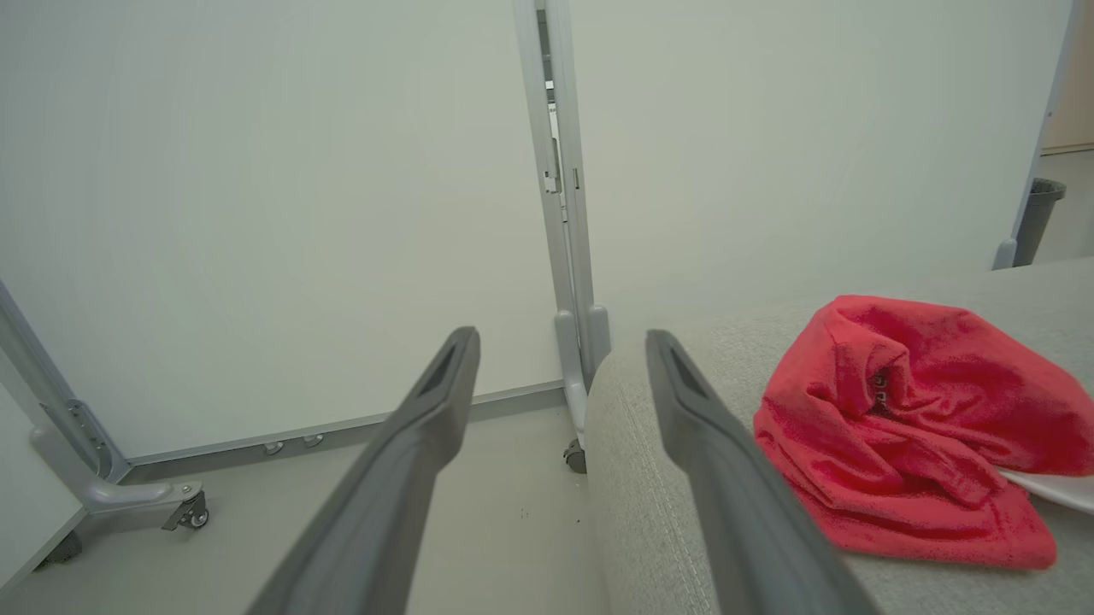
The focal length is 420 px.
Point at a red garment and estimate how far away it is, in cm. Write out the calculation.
Position in the image: (913, 400)
Edge pixels: (909, 557), (941, 306)
Apparent size = sqrt((941 - 909)^2 + (557 - 306)^2) = 253 px
True size: about 13.7 cm
Depth = focal length * true size / apparent size = 420 * 13.7 / 253 = 22.7 cm
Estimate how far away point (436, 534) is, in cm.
66.6
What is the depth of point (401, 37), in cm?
61.7
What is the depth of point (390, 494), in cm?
6.6
